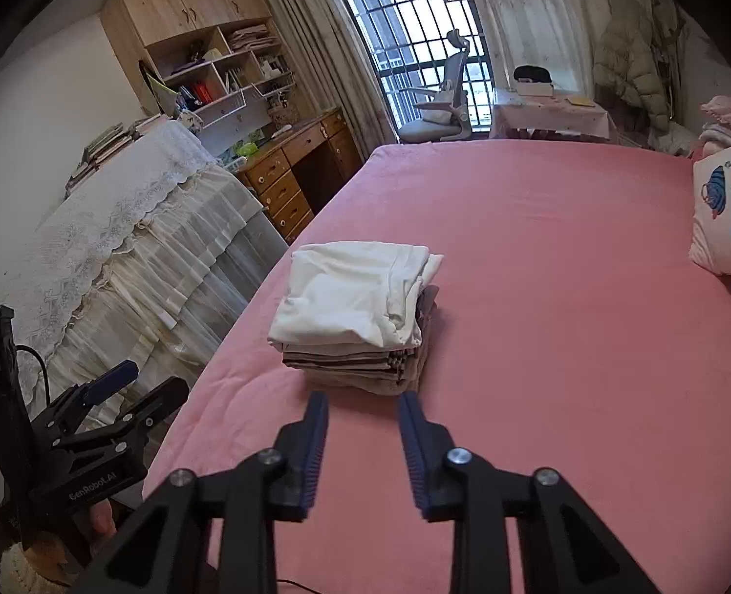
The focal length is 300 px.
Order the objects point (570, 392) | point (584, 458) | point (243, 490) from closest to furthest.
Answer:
point (243, 490) < point (584, 458) < point (570, 392)

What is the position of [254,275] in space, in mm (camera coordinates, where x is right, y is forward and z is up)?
(-550, 1410, 111)

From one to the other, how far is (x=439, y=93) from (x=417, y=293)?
1.971 meters

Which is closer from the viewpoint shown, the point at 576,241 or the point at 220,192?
the point at 576,241

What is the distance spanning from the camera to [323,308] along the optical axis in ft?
1.456

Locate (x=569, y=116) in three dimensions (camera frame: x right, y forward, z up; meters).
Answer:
(1.054, 1.079, 0.971)

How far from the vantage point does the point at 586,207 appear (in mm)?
679

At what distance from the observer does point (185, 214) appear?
1.061 meters

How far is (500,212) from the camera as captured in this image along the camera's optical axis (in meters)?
0.775

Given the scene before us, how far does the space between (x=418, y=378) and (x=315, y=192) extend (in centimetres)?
211.2

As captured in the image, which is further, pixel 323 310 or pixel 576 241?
pixel 576 241

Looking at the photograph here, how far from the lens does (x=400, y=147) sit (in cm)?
135.4

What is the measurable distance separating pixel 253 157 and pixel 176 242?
0.811 metres

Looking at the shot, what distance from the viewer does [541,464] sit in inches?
13.37

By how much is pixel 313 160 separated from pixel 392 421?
211.7 centimetres

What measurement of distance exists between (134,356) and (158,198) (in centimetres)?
66.0

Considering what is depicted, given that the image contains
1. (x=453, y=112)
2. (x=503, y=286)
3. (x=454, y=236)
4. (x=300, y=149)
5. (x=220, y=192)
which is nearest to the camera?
(x=503, y=286)

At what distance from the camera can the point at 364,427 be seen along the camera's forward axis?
486 mm

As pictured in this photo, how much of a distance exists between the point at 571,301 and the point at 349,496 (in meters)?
0.562

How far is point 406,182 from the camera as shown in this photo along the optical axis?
3.442ft

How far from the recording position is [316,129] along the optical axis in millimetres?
1848

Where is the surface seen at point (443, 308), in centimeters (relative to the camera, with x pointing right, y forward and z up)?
(16.5, 61.5, -2.4)
